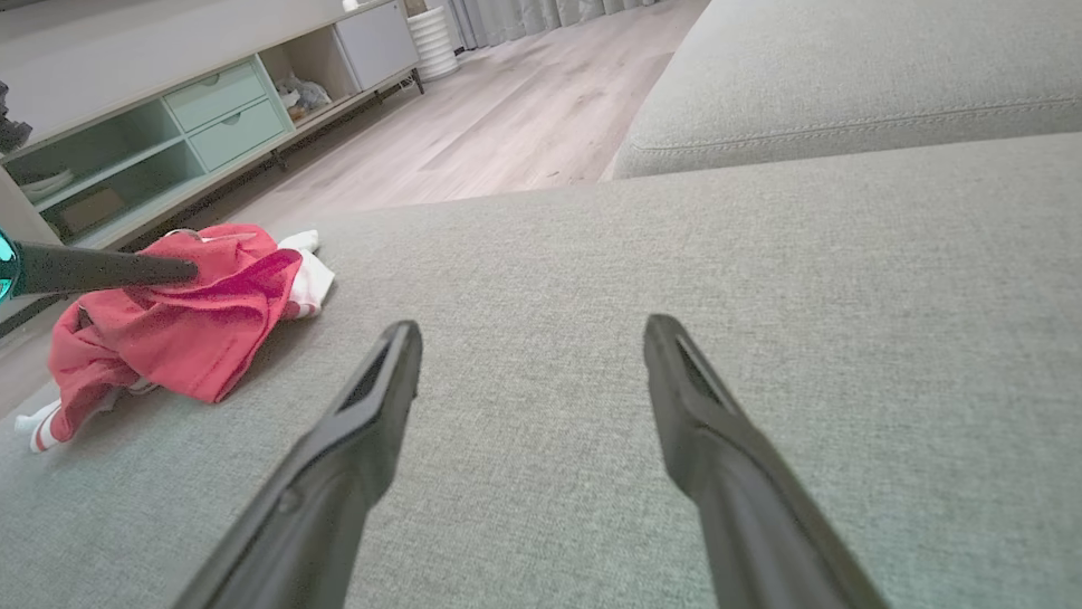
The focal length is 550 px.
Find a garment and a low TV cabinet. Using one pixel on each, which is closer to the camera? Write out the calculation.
Garment: at (176, 327), depth ≈ 28.9 cm
Low TV cabinet: at (176, 136), depth ≈ 192.5 cm
Compare the depths: 28.9 < 192.5
Answer: garment
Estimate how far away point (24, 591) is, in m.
0.220
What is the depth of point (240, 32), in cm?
246.1
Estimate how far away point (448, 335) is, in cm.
26.0
